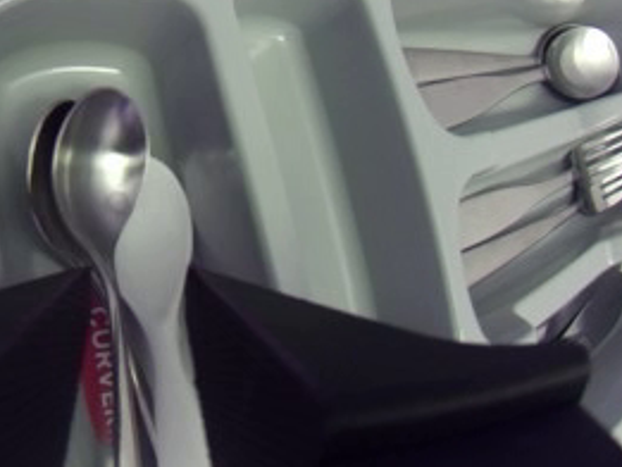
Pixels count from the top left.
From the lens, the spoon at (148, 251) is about five inches away.
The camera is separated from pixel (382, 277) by six inches.
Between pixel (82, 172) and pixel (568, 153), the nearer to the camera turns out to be pixel (82, 172).
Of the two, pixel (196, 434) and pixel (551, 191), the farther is pixel (551, 191).
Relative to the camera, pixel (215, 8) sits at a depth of five inches.
